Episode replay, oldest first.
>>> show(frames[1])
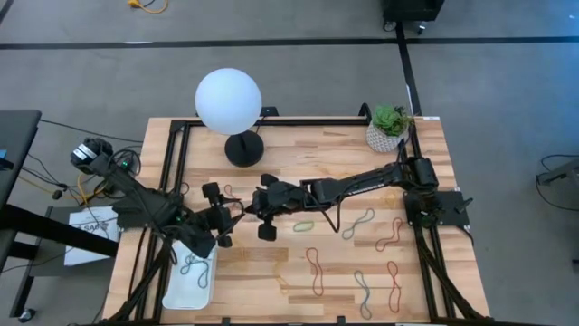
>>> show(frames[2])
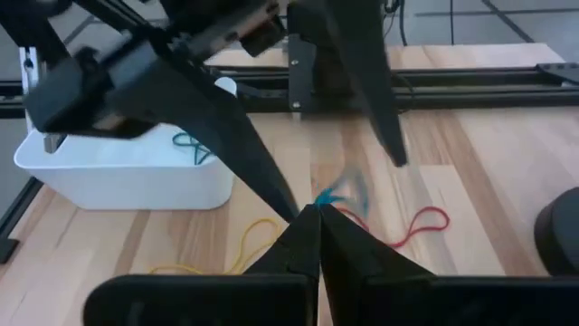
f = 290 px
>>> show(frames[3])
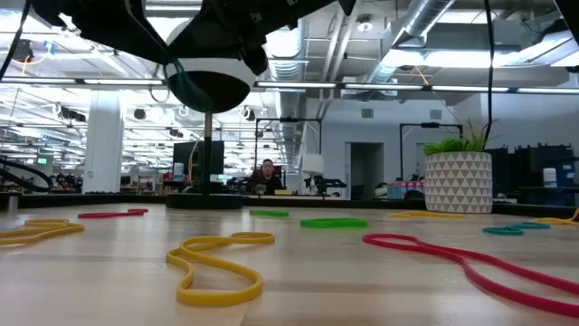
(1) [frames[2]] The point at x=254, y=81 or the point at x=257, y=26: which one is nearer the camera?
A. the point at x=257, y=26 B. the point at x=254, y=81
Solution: A. the point at x=257, y=26
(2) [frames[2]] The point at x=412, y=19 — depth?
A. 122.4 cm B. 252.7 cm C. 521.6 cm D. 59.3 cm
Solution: B. 252.7 cm
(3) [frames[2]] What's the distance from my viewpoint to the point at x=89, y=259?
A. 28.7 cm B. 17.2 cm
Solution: A. 28.7 cm
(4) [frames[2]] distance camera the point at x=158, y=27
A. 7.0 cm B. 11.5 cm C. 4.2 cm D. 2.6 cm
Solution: B. 11.5 cm
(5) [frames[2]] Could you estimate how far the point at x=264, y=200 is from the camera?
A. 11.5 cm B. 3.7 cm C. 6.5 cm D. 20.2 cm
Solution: A. 11.5 cm
